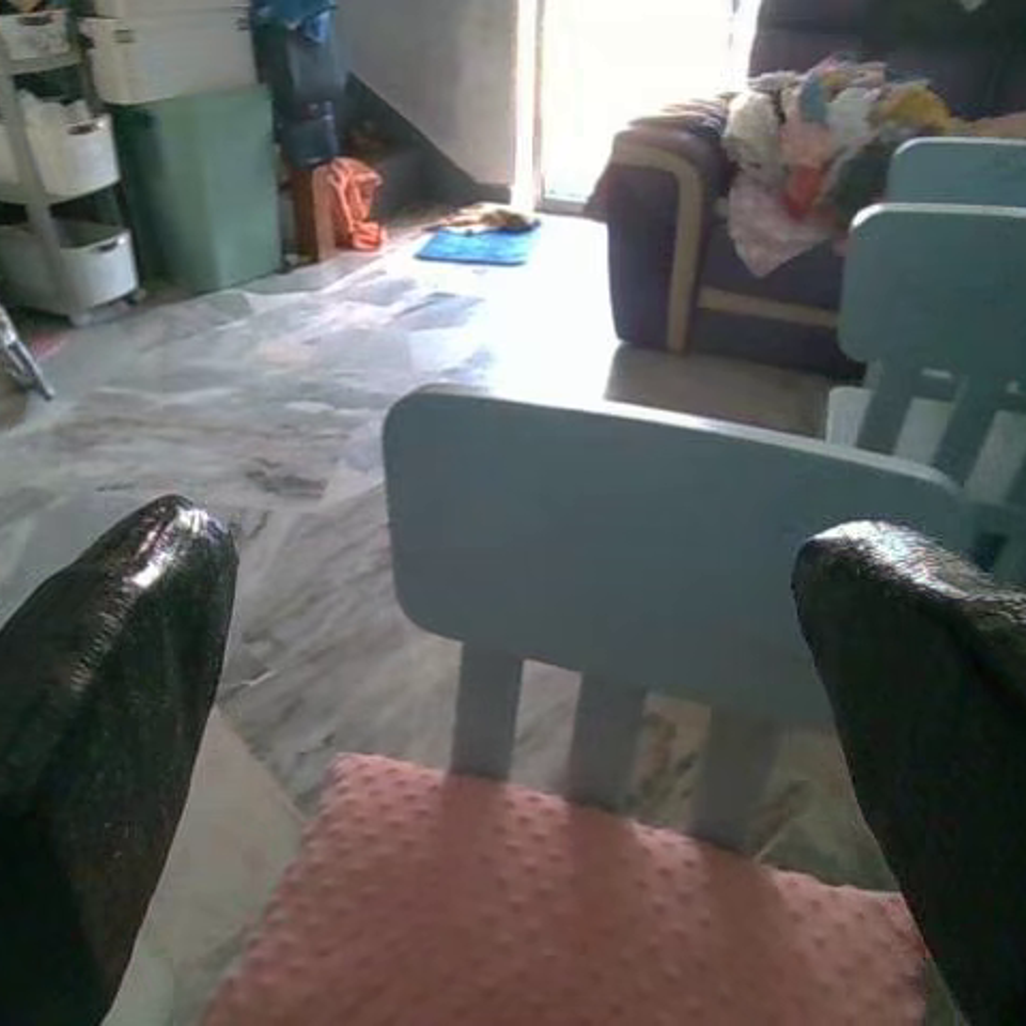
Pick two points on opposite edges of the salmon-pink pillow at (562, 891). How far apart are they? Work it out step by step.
Real size ≈ 39.5 cm
Edge pixels: (278, 891), (858, 891)
Size in the image = 858 − 278 = 580 px
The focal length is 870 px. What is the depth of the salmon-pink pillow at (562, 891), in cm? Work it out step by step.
Distance = focal length × real size ÷ size in the image = 870 × 39.5 ÷ 580 = 59.2 cm
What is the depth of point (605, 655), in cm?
60.5
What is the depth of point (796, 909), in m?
0.563
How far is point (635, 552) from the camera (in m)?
0.570
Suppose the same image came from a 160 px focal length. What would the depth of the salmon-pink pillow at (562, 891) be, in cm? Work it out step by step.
Distance = focal length × real size ÷ size in the image = 160 × 39.5 ÷ 580 = 10.9 cm
